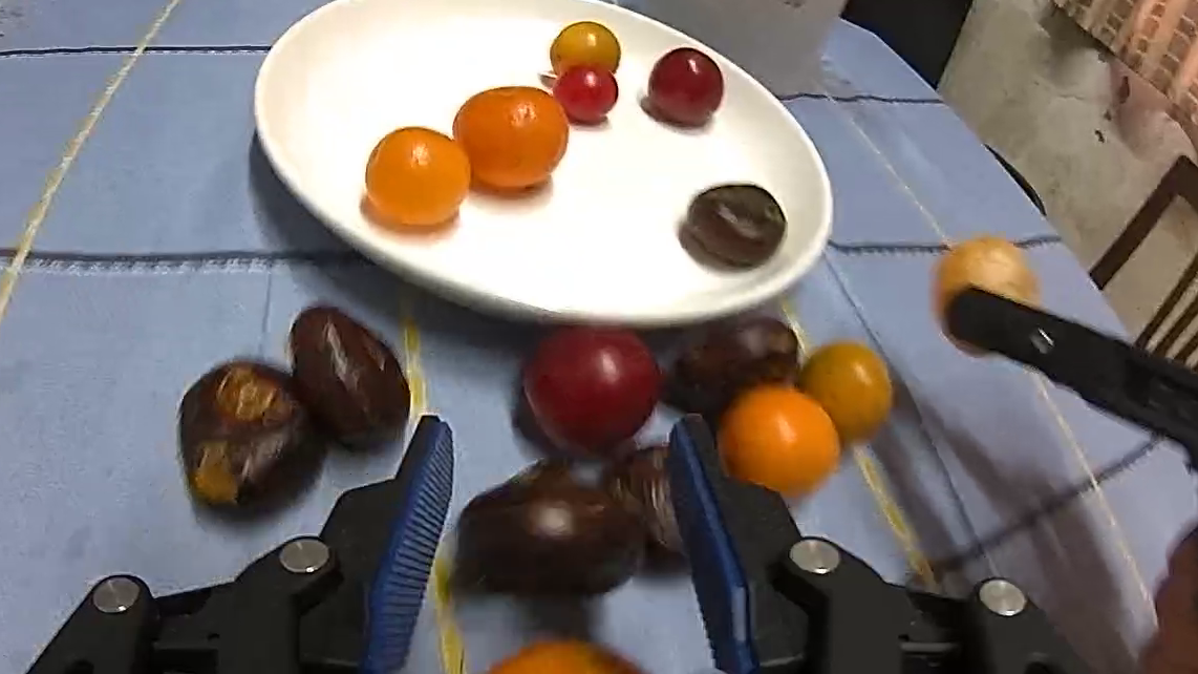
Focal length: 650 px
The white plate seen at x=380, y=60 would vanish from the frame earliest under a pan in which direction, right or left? right
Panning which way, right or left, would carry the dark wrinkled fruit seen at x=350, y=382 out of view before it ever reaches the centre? right
